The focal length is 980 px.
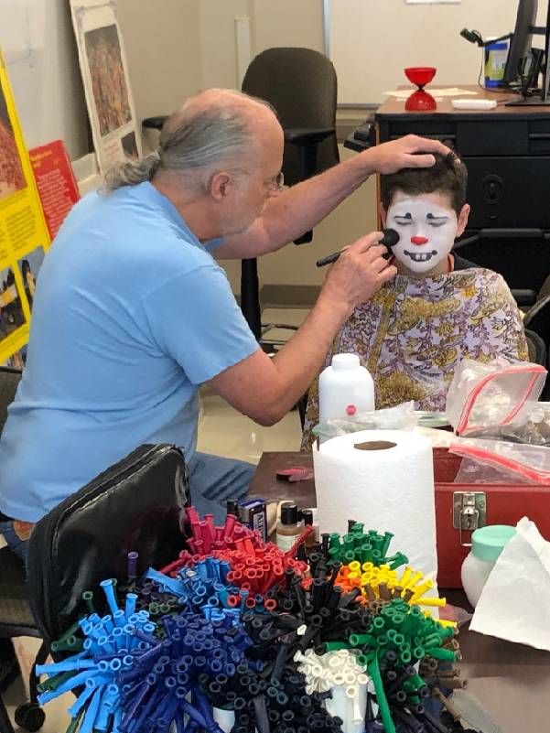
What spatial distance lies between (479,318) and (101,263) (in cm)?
87

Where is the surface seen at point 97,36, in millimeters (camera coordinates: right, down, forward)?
(-569, -1058, 3150)

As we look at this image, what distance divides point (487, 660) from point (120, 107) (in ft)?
8.84

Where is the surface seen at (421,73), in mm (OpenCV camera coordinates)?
(475, -951, 3193)

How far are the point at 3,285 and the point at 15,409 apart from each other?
2.16ft

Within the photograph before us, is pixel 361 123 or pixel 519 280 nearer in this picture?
pixel 519 280

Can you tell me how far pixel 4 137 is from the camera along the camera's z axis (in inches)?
93.0

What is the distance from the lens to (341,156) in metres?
4.64

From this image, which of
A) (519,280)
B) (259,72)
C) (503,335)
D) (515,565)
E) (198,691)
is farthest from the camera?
(259,72)

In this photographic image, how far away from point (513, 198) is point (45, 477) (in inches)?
78.5

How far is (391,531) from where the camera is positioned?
1064mm

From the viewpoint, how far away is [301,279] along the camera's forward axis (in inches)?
192

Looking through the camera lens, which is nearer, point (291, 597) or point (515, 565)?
point (291, 597)

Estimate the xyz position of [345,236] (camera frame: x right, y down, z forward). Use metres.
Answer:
(0.34, -0.63, 4.74)

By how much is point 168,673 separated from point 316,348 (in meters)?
1.03

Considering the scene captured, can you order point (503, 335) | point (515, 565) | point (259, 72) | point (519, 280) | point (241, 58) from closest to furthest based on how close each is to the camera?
point (515, 565) → point (503, 335) → point (519, 280) → point (259, 72) → point (241, 58)

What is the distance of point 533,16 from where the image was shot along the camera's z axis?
3281mm

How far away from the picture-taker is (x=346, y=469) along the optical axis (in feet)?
3.49

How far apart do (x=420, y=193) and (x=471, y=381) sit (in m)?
0.67

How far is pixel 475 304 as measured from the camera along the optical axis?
2096 millimetres

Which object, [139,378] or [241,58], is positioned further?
[241,58]

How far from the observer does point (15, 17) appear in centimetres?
262

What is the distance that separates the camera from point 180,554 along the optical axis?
102 cm
